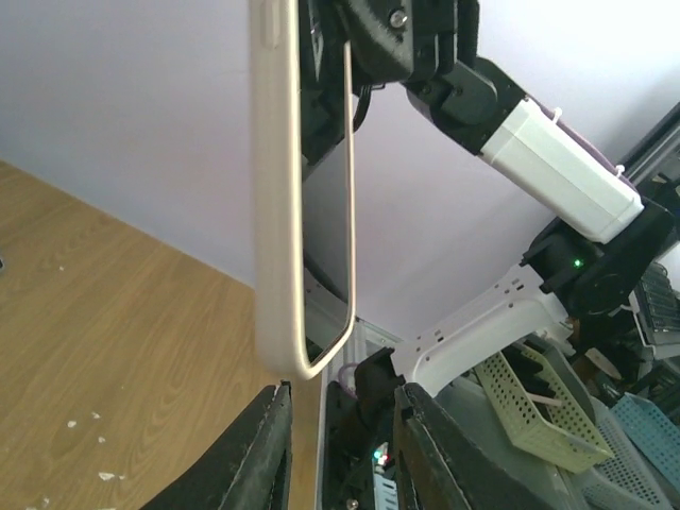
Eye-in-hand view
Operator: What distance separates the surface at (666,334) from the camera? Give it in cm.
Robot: Roughly 65.6 centimetres
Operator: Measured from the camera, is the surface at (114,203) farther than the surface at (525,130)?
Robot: Yes
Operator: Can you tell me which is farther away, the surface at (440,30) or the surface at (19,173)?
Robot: The surface at (19,173)
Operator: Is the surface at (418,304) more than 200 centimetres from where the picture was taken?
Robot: No
